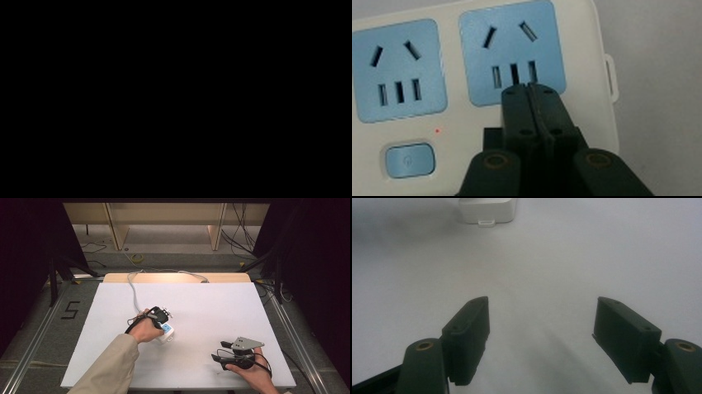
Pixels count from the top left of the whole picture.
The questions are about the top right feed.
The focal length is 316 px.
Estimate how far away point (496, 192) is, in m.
0.06
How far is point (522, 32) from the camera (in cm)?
11.2
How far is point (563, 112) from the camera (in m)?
0.08
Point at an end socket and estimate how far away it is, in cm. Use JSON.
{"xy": [511, 52], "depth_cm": 11.2}
